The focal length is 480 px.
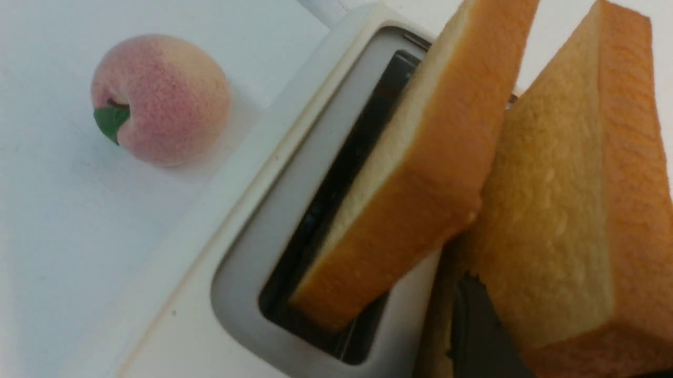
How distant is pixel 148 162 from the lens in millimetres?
288

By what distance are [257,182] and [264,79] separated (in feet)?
0.945

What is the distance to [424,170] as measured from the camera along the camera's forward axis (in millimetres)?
79

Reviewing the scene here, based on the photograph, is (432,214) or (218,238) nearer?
(432,214)

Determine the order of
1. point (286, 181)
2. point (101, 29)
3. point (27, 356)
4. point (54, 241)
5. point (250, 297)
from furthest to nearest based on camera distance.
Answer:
point (101, 29) → point (54, 241) → point (27, 356) → point (286, 181) → point (250, 297)

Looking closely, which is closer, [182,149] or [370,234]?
[370,234]

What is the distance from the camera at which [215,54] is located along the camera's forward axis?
1.264 ft

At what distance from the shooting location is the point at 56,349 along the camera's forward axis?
9.14 inches

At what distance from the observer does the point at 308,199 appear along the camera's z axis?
0.129 m

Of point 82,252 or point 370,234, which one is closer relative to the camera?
point 370,234

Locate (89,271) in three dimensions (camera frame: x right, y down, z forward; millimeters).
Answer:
(-138, 40, 258)

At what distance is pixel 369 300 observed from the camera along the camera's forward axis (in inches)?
4.19

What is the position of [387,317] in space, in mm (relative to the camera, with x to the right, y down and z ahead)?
(8, 23, 92)

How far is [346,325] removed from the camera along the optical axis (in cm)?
11.7

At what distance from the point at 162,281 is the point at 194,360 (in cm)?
1.9

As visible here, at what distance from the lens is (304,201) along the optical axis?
0.420ft

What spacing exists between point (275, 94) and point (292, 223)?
0.932 feet

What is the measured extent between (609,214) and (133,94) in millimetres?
247

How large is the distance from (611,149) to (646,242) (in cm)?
2.0

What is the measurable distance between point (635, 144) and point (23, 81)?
0.343 m

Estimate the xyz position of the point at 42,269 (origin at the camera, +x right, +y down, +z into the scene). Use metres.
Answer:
(-0.159, 0.037, 0.250)

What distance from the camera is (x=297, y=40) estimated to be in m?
0.438

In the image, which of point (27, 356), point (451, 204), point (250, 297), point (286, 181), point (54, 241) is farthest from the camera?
point (54, 241)
